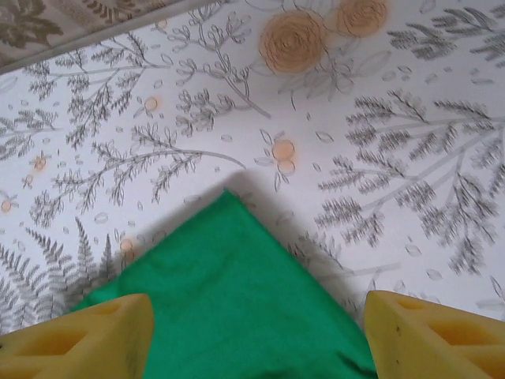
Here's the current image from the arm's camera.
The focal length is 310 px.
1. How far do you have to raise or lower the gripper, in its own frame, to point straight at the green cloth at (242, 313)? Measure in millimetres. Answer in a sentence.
Viewed through the wrist-mounted camera, the green cloth at (242, 313) is displaced vertically from the gripper's boresight by 66 mm down.
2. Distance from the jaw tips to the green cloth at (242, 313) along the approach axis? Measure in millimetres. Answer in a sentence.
Ignoring sideways offset, the green cloth at (242, 313) is ahead of the fingertips along the tool axis by 59 mm.
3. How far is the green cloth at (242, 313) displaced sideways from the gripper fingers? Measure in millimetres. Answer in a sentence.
Measured left/right from the fingertips, the green cloth at (242, 313) sits 8 mm left.
